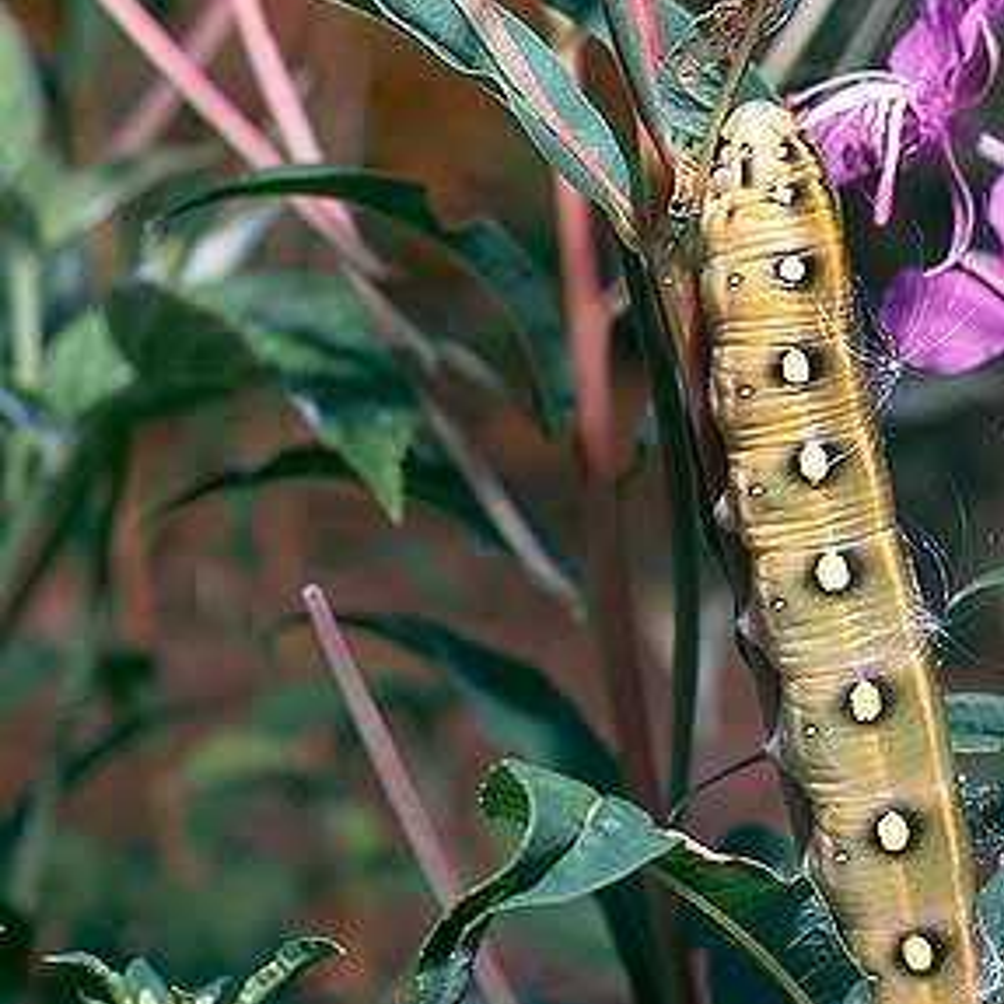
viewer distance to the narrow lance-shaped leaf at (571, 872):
276 mm
